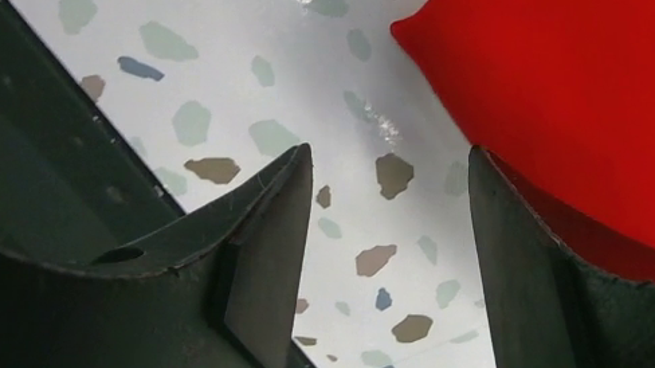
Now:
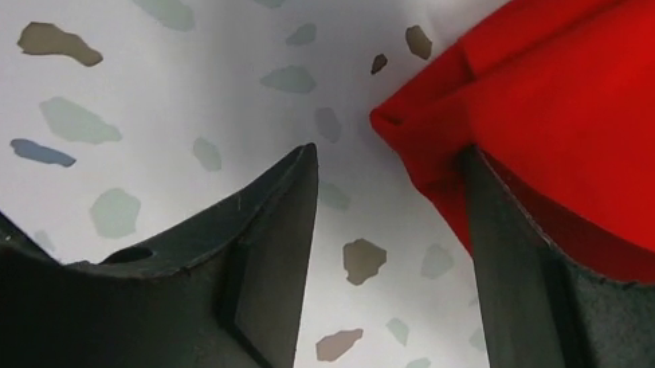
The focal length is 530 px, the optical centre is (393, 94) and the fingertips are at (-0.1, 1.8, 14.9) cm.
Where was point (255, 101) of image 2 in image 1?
[301, 24]
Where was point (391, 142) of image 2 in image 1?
[410, 58]
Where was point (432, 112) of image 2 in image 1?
[442, 27]
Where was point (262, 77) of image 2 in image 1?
[306, 3]
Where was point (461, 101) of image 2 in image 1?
[464, 18]
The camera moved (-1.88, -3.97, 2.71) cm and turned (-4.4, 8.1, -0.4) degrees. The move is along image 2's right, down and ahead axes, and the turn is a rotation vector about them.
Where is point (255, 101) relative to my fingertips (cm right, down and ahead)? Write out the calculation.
In image 1: (301, 24)
Lens distortion: small
Corrected for the turn = (301, 24) rotated by (4.4, -8.1, 0.4) degrees = (220, -22)
Disparity in y = -22 - 101 = -123 px
Pixels from centre = -22 - 94 = -116 px
Depth = (focal length × move down - pixels from centre × move ahead) / disparity = (530 × (-3.97) - (-116) × 2.71) / (-123) = (-2104.1 - (-314.36)) / (-123) = -1789.74 / (-123) = 14.6 cm
Right of the camera = (x - centre x) × depth / focal length = (255 - 393) × 14.6 / 530 = -3.8 cm
Down from the camera = (y - centre y) × depth / focal length = (101 - 94) × 14.6 / 530 = 0.2 cm
From the fingertips = (right, down, depth) - fingertips = (-3.8, 0.2, 14.6) - (-0.1, 1.8, 14.9) = (-3.7, -1.6, -0.3) cm
Is that point where the fingertips would close? maybe
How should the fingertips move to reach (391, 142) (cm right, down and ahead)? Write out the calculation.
In image 1: (410, 58)
Lens distortion: small
Corrected for the turn = (410, 58) rotated by (4.4, -8.1, 0.4) degrees = (335, 16)
Disparity in y = 16 - 142 = -126 px
Pixels from centre = 16 - 94 = -78 px
Depth = (focal length × move down - pixels from centre × move ahead) / disparity = (530 × (-3.97) - (-78) × 2.71) / (-126) = (-2104.1 - (-211.38)) / (-126) = -1892.72 / (-126) = 15.0 cm
Right of the camera = (x - centre x) × depth / focal length = (391 - 393) × 15.0 / 530 = -0.1 cm
Down from the camera = (y - centre y) × depth / focal length = (142 - 94) × 15.0 / 530 = 1.4 cm
From the fingertips = (right, down, depth) - fingertips = (-0.1, 1.4, 15.0) - (-0.1, 1.8, 14.9) = (0.0, -0.4, 0.1) cm
Is that point where the fingertips would close? yes
